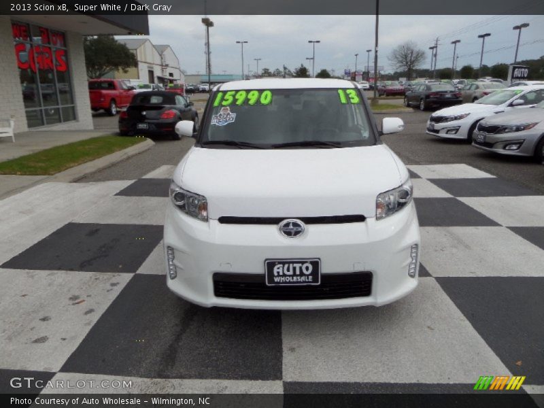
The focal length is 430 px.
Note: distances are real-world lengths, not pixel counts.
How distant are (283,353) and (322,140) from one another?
6.13 feet

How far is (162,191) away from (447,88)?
67.6 ft

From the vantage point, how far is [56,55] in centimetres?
1616

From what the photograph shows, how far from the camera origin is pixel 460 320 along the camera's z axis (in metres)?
3.24

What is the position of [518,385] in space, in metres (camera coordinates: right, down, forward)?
(1.45, 1.07, 2.54)

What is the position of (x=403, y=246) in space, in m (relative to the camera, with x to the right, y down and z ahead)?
(0.88, 0.28, 2.86)

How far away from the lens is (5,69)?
13297 millimetres

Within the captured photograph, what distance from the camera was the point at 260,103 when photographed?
4.17m

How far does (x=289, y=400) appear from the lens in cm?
245

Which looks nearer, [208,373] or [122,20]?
[208,373]

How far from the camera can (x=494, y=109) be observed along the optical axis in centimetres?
1124

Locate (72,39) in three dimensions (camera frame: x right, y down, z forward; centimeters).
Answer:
(-796, -655, 1716)

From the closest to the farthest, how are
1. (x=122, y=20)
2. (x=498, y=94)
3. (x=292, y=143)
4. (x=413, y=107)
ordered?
(x=292, y=143) → (x=498, y=94) → (x=122, y=20) → (x=413, y=107)

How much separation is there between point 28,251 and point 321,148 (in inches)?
132

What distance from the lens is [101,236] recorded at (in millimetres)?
5074

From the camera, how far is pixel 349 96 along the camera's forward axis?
168 inches

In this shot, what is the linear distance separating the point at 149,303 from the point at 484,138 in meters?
8.40

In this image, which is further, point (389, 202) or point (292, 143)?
point (292, 143)

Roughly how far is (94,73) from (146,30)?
36.5 meters

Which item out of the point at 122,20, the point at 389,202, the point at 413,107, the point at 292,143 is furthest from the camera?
the point at 413,107

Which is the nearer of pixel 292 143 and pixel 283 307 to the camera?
pixel 283 307

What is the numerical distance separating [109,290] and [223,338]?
133 cm

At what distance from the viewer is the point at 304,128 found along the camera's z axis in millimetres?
3953
